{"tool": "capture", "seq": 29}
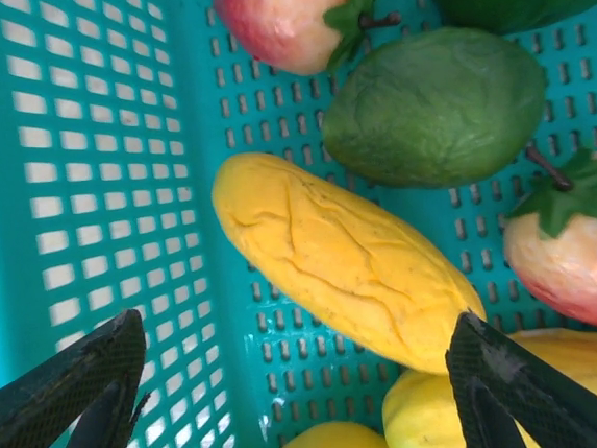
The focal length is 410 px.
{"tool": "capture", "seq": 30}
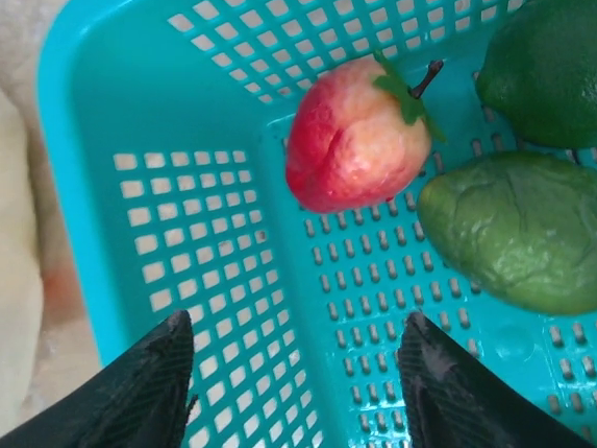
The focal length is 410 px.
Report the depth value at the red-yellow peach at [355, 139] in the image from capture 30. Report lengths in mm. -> about 159 mm
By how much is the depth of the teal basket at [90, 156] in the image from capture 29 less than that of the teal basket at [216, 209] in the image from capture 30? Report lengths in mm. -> 46 mm
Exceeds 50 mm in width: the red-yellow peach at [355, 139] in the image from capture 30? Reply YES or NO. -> YES
